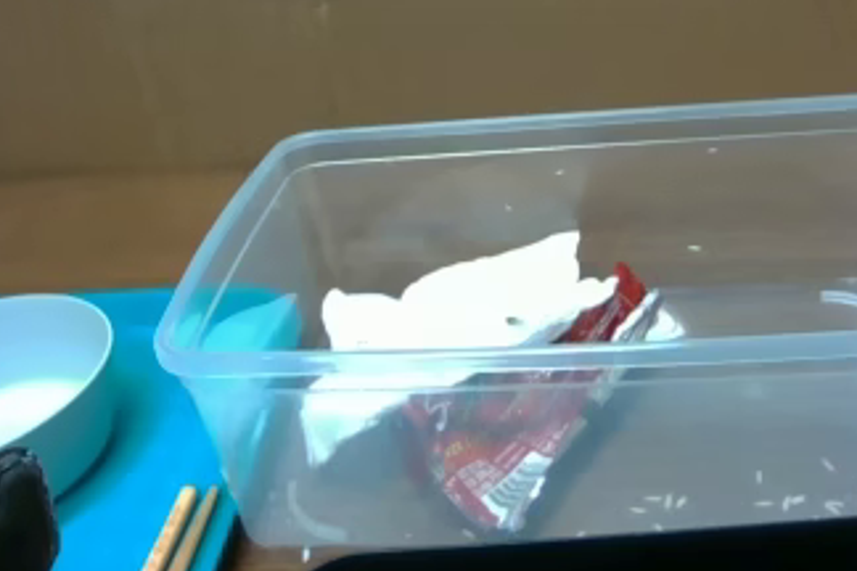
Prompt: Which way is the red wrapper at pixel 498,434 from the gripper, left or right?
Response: right

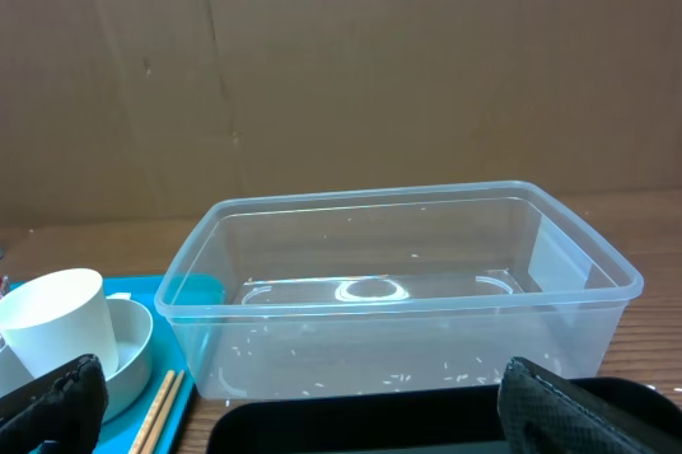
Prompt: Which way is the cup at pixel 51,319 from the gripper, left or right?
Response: left

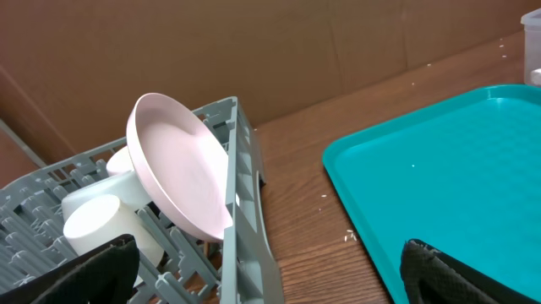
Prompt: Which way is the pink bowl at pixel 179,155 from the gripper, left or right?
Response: left

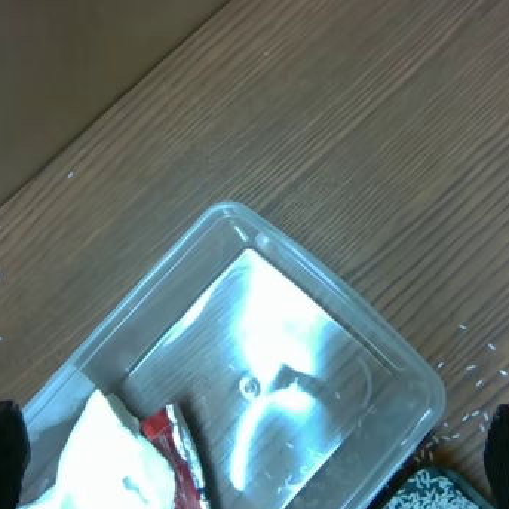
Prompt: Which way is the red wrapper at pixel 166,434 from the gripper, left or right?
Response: left

